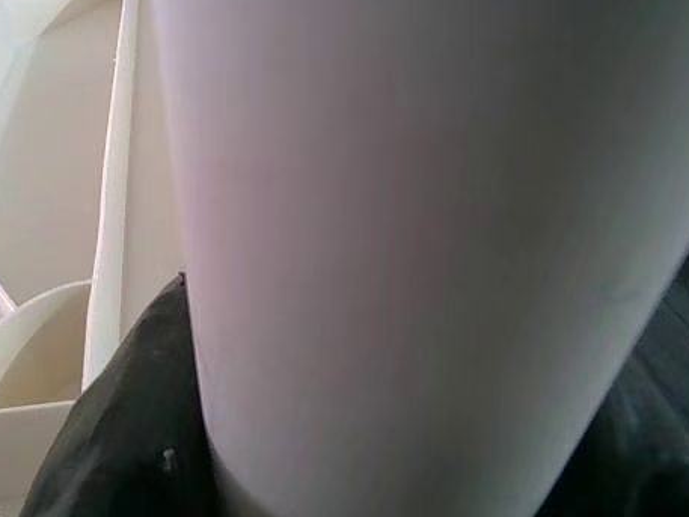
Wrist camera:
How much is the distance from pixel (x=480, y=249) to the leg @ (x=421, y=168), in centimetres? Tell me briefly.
Close to 0.9 centimetres.

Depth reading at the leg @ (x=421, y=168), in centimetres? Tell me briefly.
Close to 5.0 centimetres.

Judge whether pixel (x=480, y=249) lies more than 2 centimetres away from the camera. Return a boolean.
true

